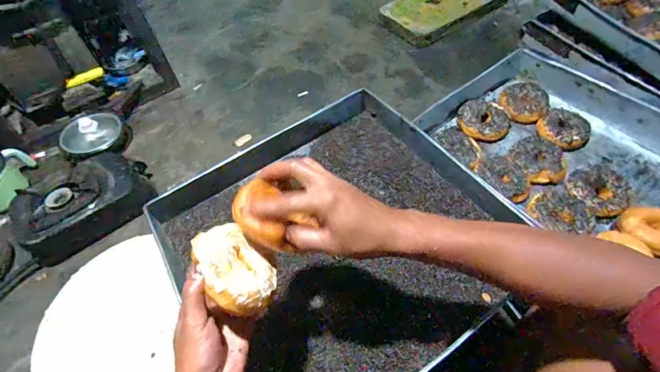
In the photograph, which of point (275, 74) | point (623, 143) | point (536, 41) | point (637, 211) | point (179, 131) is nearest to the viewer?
point (637, 211)

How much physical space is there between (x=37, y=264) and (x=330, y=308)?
99.7 cm

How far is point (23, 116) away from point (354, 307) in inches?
60.92

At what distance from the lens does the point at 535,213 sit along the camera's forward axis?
0.606m

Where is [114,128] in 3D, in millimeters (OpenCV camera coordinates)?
(-801, -215, 1394)

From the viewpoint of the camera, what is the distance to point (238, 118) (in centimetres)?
145.6

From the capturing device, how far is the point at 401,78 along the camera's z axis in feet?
4.676

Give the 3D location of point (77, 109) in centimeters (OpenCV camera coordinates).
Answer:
(-92.3, -28.0, 137.0)

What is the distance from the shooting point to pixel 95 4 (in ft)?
4.513

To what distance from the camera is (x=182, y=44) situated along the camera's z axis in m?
1.956

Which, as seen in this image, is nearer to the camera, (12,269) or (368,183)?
(368,183)

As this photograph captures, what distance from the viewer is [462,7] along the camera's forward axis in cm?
162.9

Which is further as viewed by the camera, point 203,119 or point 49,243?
point 203,119

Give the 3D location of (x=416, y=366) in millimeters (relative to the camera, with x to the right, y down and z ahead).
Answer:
(112, 233, 483)

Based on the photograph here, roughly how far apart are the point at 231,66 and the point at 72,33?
59.5cm

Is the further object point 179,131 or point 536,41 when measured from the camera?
point 179,131

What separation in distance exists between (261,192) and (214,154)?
99.1 centimetres

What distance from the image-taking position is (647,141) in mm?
679

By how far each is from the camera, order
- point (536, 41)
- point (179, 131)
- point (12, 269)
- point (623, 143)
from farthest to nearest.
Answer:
point (179, 131) → point (12, 269) → point (536, 41) → point (623, 143)

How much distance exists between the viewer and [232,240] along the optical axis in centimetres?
39.0

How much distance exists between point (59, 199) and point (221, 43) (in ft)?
3.672

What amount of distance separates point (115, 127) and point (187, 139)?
268 millimetres

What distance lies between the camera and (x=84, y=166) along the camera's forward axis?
1187 millimetres
